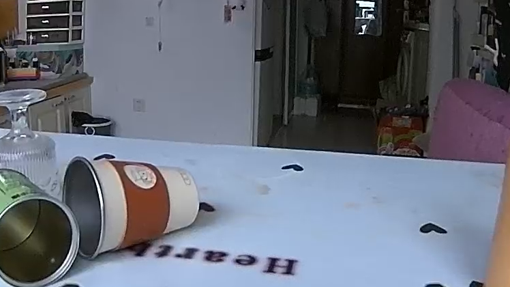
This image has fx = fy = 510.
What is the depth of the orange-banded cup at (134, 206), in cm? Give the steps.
Physical size: about 6.4 cm
Endpoints: (121, 161), (144, 241)
Size in pixels = sqrt((144 - 121)^2 + (241 - 161)^2) = 83 px
Distance = focal length * physical size / size in pixels = 510 * 6.4 / 83 = 39.3 cm
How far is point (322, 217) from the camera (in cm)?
47.2
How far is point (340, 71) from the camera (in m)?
4.45
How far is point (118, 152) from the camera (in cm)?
65.8
